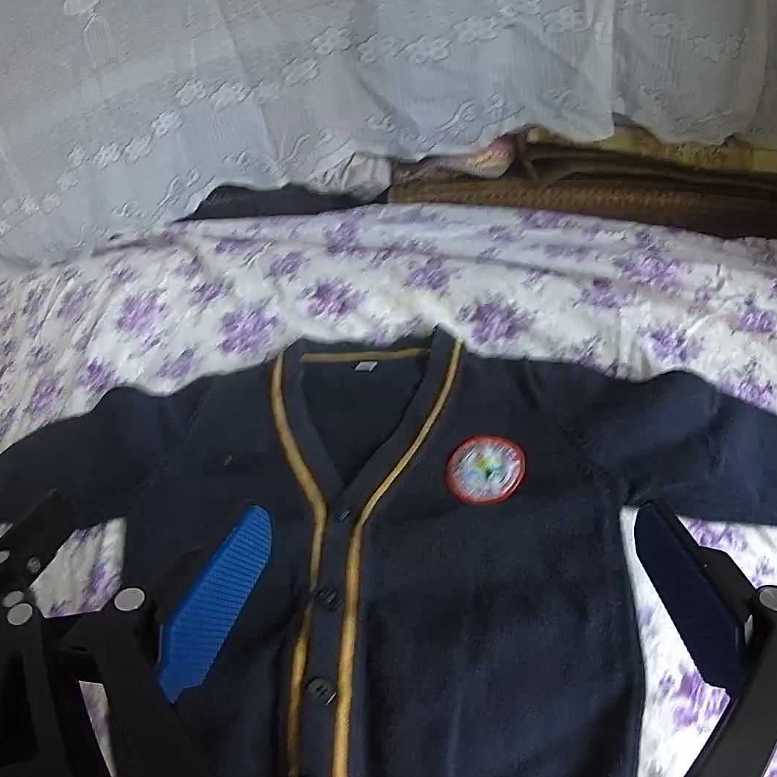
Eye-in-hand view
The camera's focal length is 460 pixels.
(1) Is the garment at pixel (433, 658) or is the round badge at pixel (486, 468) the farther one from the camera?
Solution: the round badge
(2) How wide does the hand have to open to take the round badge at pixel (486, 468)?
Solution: roughly 5.4 cm
